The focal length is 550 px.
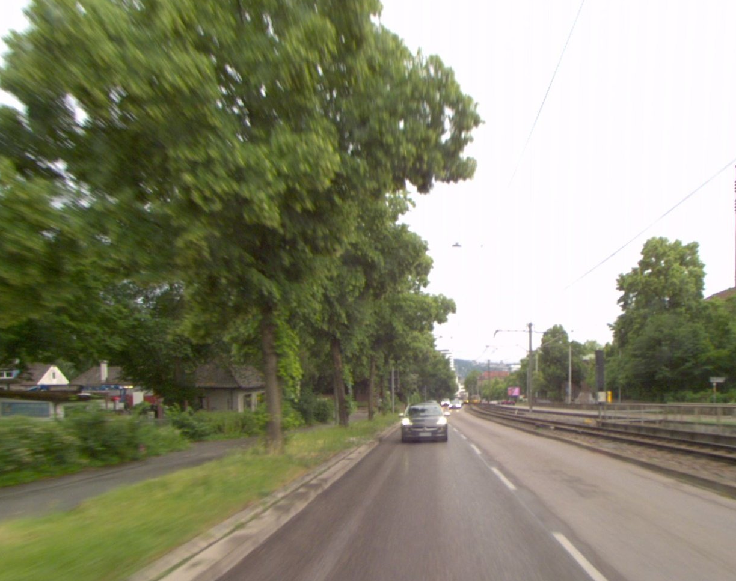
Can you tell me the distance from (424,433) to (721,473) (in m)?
10.4

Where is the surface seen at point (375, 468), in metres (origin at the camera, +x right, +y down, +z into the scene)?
(0.21, 4.33, 12.87)

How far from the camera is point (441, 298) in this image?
34.0 m

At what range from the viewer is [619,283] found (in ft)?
190

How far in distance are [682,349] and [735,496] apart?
146ft

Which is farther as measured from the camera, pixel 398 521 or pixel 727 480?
pixel 727 480

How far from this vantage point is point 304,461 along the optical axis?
476 inches

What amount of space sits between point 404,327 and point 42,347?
17.6m

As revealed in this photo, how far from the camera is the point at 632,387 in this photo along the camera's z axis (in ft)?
175

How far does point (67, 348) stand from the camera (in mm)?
27464

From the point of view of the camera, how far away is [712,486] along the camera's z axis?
26.4ft

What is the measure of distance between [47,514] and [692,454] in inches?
576

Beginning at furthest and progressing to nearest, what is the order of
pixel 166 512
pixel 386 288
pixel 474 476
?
1. pixel 386 288
2. pixel 474 476
3. pixel 166 512

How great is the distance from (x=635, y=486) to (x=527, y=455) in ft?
18.2

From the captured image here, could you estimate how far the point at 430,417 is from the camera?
19.3 meters

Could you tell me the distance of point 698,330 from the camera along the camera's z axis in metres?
47.8

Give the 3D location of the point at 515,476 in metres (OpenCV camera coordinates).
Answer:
(3.12, 3.87, 10.76)

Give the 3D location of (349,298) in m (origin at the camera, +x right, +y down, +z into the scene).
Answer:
(-0.58, 0.40, 21.07)

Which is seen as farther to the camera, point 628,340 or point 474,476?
point 628,340

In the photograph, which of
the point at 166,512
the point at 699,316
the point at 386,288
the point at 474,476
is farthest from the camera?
the point at 699,316

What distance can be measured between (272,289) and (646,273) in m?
55.1

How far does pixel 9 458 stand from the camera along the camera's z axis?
418 inches
